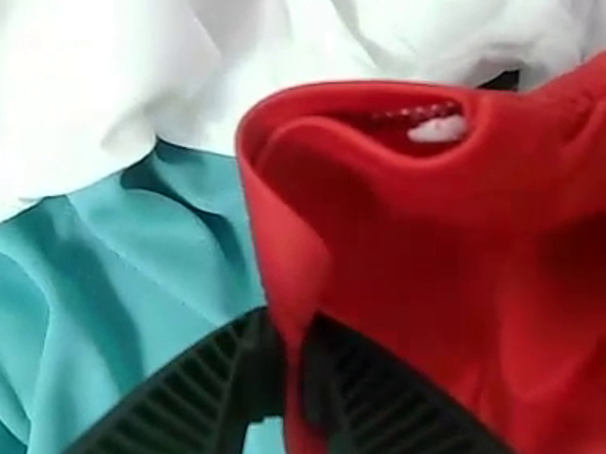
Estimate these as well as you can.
- how far is the teal shirt at pixel 18,347 from the spot at pixel 73,52 in real life
(in centimeters) Leave out the unit.
= 9.0
- does the camera sit more than 30 cm from the teal shirt at pixel 18,347
Write 1 for yes and 0 for no.
= 0
- Depth of the spot at pixel 529,2 from the viewer (centimeters)? Leave out the unit.
= 14.7
- Depth comparison between the spot at pixel 212,173 and the spot at pixel 73,52: which is farther?
= spot at pixel 212,173
- Given 8 cm, is the spot at pixel 263,323 nearer the camera than that? Write 1 for yes and 0 for no.
= 0
- What's the depth of the spot at pixel 37,383 in this frame (centimeters)? Leave out the unit.
= 17.9
- The spot at pixel 534,64 — depth (centimeters)? Leave out the unit.
= 14.8
